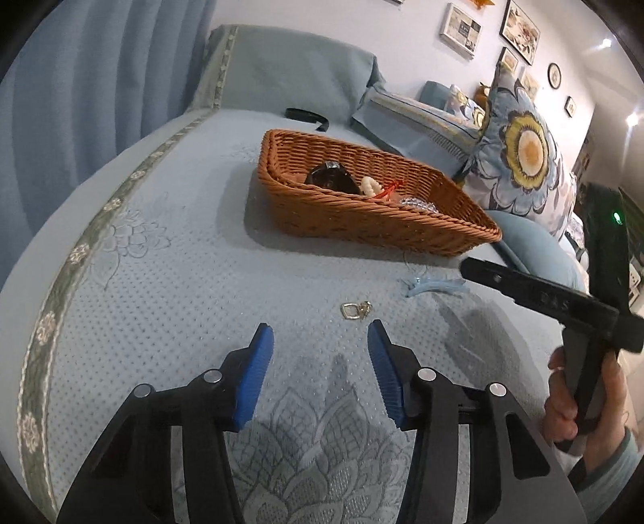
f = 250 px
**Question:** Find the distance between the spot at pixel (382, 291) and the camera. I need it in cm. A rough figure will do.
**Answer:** Somewhere near 21 cm.

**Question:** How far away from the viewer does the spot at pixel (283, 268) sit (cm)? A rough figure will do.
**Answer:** Roughly 20 cm.

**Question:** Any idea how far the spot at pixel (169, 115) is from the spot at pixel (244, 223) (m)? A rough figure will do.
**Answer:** They're about 0.85 m apart.

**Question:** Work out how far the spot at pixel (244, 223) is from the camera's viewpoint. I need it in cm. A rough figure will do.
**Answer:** The camera is 23 cm from the spot at pixel (244, 223).

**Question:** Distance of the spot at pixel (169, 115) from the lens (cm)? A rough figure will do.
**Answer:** About 67 cm.

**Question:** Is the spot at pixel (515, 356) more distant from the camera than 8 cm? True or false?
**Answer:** true

